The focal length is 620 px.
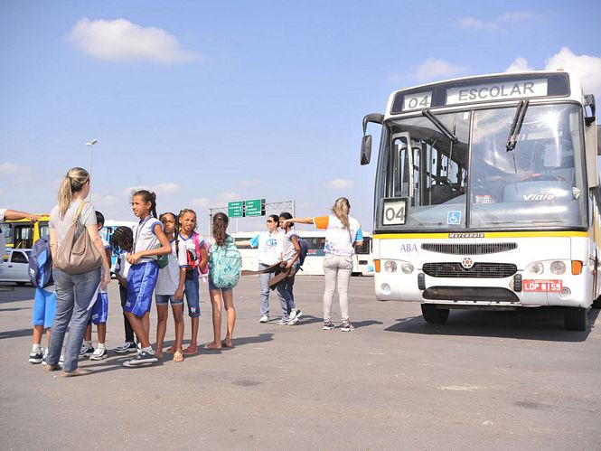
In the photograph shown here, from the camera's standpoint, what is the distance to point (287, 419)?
4.41 m

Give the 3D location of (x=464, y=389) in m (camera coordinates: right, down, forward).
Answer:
(1.42, 1.42, 5.36)

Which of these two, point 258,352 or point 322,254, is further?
point 322,254

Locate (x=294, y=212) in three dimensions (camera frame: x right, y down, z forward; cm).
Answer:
(-52, -105, 5161)

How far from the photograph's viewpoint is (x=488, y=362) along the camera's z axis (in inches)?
265

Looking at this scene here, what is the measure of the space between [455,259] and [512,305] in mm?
960

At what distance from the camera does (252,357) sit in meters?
6.98

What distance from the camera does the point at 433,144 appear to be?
918 centimetres

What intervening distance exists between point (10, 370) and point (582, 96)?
26.1 feet

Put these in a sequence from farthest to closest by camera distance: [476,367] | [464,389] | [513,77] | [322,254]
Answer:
[322,254], [513,77], [476,367], [464,389]

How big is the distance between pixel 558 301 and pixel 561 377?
2.16 metres

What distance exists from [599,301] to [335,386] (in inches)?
425

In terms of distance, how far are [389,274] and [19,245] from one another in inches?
1040

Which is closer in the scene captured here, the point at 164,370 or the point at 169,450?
the point at 169,450

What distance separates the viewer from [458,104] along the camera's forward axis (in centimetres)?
911

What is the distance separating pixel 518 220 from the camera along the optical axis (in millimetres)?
8129

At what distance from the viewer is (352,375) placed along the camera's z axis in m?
5.95

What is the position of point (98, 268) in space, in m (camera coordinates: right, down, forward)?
(-1.94, 0.42, 6.01)

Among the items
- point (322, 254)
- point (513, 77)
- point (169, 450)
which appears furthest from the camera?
point (322, 254)

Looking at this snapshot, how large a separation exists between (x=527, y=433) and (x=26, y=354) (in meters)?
5.60

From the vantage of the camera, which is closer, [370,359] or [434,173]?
[370,359]

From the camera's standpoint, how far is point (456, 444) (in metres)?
3.88

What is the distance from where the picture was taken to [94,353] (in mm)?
6950
